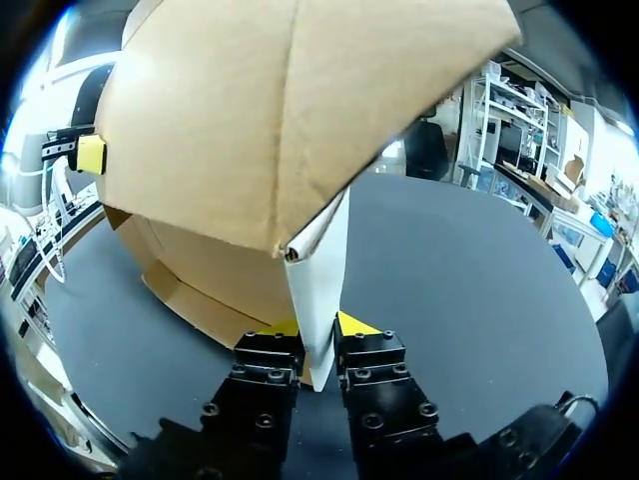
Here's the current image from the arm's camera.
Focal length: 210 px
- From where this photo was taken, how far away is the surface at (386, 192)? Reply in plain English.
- Looking through the camera, the surface at (386, 192) is about 422 mm away.
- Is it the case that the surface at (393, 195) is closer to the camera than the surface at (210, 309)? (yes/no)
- no
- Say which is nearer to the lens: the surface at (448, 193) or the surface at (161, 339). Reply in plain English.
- Comparing how far the surface at (448, 193) and the surface at (161, 339) are from the camera, the nearer is the surface at (161, 339).
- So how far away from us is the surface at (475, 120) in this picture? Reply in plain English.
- The camera sees the surface at (475, 120) at a depth of 1998 mm.
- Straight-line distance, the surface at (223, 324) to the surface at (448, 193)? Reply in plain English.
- The estimated distance from the surface at (448, 193) to the surface at (223, 324) is 518 mm.
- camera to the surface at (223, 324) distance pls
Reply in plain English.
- The estimated depth of the surface at (223, 324) from the camera is 151 mm.
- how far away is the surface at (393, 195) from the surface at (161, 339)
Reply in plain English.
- The 3D distance between the surface at (161, 339) and the surface at (393, 195) comes to 444 mm.
